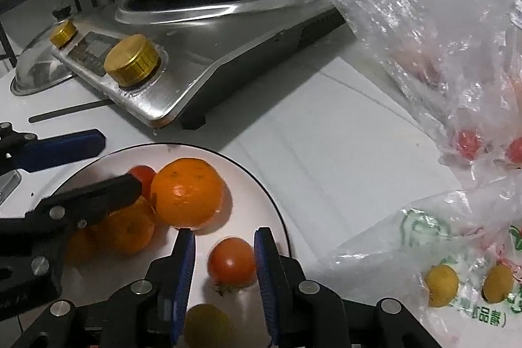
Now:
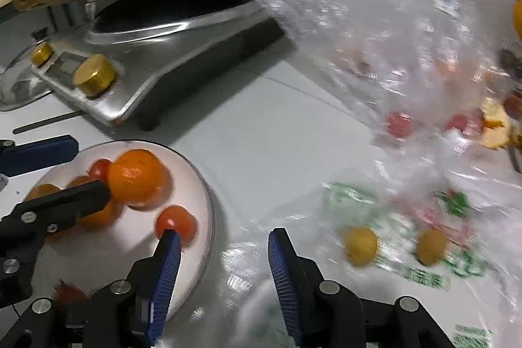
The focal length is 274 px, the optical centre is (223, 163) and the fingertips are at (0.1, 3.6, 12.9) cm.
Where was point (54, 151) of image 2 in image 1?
[80, 146]
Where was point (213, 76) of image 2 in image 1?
[264, 69]
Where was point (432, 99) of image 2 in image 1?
[505, 120]
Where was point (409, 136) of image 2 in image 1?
[479, 158]
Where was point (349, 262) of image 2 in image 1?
[427, 303]
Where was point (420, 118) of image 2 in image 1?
[490, 139]
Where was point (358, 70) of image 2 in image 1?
[428, 78]
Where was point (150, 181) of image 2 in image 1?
[209, 203]
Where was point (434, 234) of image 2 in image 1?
[502, 270]
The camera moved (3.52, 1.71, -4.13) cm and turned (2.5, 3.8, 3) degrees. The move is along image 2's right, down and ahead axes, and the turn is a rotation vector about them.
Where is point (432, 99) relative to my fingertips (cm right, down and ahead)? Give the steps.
Same point in image 1: (505, 120)
Lens distortion: too large to triangulate
Estimated depth ≈ 19.6 cm
Right of the camera ≈ 19.5 cm
Down from the camera ≈ -6.0 cm
From the fingertips = (right, down, depth) − fingertips = (19.5, -6.0, 19.6) − (0.1, 3.6, 12.9) = (19.4, -9.6, 6.7) cm
Would closing now pinch that exact spot? no
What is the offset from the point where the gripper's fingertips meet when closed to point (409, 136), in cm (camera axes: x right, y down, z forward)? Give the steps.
Same point in image 1: (479, 158)
Lens distortion: too large to triangulate
Estimated depth ≈ 21.9 cm
Right of the camera ≈ 18.0 cm
Down from the camera ≈ -2.6 cm
From the fingertips = (right, down, depth) − fingertips = (18.0, -2.6, 21.9) − (0.1, 3.6, 12.9) = (17.9, -6.2, 9.0) cm
Would closing now pinch that exact spot? no
